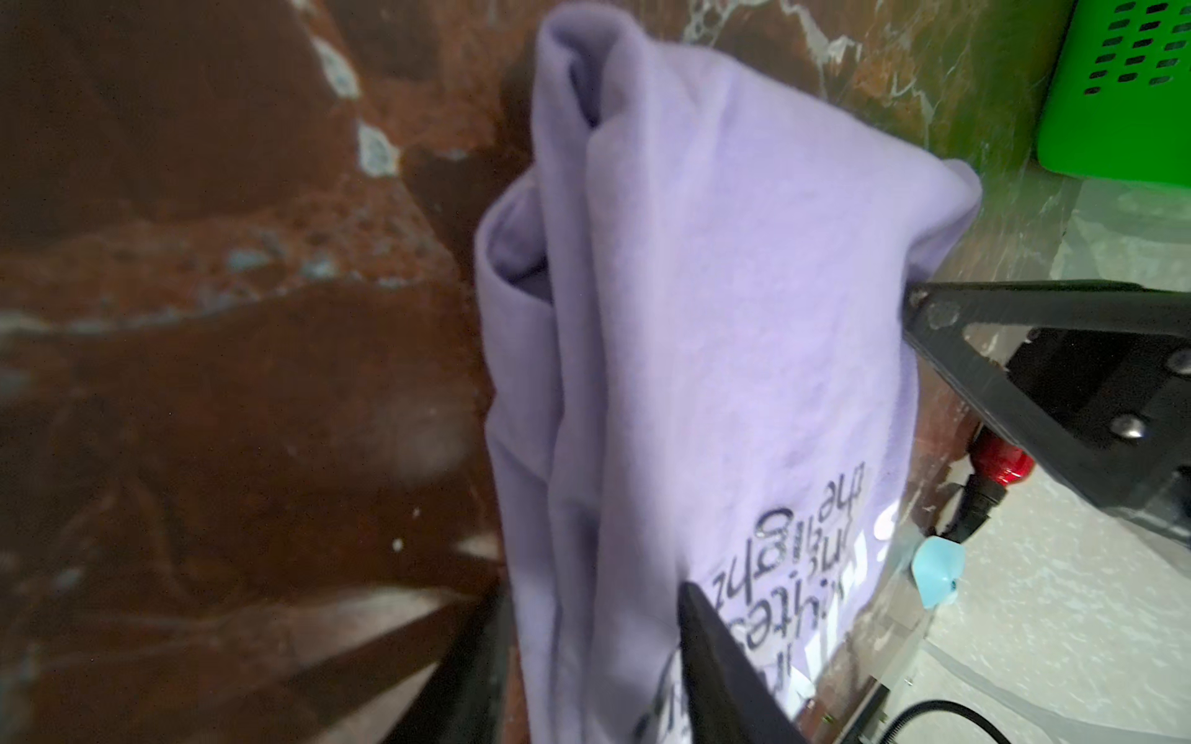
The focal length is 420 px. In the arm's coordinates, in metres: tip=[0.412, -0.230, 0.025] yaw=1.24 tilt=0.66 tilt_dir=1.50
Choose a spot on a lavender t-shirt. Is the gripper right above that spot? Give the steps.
Lavender t-shirt: at (704, 243)
Where the gripper would land: (590, 611)
Gap right in the picture ≈ 0.019 m
Gap up in the picture ≈ 0.074 m
Picture right, in the arm's axes = (cos(yaw), sin(yaw)) = (cos(1.24), sin(1.24)) = (0.325, 0.946)
Picture up, in the arm's axes = (-sin(yaw), cos(yaw)) = (-0.946, 0.325)
Move = gap right × picture right + gap up × picture up = 0.019 × (0.325, 0.946) + 0.074 × (-0.946, 0.325) = (-0.064, 0.042) m
New position = tip + move = (0.412, -0.230) + (-0.064, 0.042) = (0.348, -0.188) m
Distance to move = √((-0.064)² + 0.042²) = 0.077 m
Lined up (within 0.02 m)? 0.077 ≥ 0.02, so no
